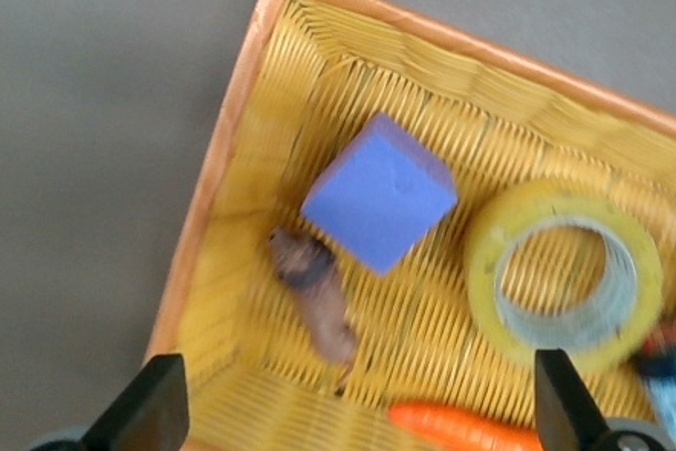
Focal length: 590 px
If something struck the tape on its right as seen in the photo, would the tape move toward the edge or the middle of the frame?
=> the middle
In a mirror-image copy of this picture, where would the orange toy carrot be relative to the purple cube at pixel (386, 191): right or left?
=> left
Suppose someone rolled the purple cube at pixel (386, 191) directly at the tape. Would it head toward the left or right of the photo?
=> right
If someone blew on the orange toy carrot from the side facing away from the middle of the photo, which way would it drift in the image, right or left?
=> left
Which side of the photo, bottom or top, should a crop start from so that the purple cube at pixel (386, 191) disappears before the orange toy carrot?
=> top
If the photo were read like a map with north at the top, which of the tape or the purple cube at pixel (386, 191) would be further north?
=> the purple cube
